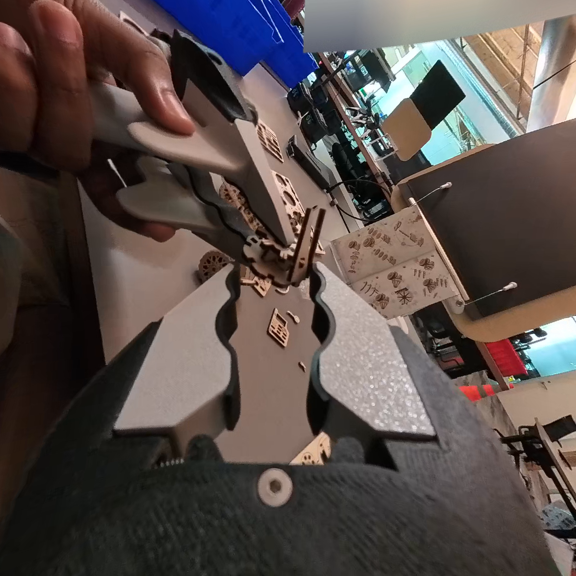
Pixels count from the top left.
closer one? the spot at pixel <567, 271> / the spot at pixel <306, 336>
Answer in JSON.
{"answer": "spot at pixel <306, 336>"}
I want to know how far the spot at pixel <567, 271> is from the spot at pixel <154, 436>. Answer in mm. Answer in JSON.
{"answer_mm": 651}
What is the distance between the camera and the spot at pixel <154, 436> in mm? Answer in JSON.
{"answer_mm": 60}
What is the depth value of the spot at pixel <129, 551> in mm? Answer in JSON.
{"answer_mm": 42}
